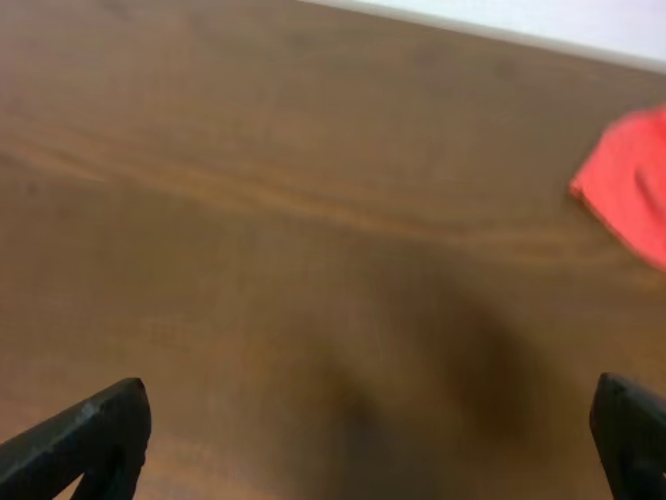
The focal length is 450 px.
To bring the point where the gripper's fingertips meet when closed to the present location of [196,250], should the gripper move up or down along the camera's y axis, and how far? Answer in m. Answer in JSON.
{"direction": "up", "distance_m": 0.034}

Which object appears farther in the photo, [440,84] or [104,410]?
[440,84]

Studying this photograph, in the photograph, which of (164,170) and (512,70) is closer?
(164,170)

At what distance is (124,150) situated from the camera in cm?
34.2

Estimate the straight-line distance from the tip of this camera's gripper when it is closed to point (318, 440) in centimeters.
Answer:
14.5

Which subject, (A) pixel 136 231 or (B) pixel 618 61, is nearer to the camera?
(A) pixel 136 231

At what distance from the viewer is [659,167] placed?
14.37 inches

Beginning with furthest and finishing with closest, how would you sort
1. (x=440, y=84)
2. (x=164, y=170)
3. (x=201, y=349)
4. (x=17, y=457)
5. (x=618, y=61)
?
(x=618, y=61) > (x=440, y=84) > (x=164, y=170) > (x=201, y=349) > (x=17, y=457)

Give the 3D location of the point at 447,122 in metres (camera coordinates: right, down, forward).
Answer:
(0.102, -0.113, 0.392)

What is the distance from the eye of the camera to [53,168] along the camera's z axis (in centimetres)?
32.6

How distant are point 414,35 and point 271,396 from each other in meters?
0.413

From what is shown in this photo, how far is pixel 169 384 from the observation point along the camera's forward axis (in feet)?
0.786

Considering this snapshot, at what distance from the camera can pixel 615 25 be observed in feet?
1.490

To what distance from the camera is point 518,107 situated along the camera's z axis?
0.416m

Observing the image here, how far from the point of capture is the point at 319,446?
0.224m

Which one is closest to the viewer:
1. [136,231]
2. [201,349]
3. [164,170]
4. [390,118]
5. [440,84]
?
[201,349]

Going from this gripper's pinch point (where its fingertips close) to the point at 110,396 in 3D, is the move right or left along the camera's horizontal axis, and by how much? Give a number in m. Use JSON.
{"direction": "left", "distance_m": 0.048}

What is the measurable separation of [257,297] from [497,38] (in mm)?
418

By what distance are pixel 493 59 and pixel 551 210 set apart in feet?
0.713

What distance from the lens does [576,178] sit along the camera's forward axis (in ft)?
1.172

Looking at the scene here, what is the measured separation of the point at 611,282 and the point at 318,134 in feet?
0.808

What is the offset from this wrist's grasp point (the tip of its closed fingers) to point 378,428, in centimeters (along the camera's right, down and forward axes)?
(1.7, 5.7, 13.6)

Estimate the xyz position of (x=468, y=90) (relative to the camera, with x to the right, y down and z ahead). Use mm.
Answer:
(131, -154, 426)

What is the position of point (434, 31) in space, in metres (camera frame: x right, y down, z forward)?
(0.115, -0.245, 0.493)

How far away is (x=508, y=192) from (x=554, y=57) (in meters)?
0.242

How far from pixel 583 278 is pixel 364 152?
0.616 ft

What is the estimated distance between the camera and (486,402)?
9.53 inches
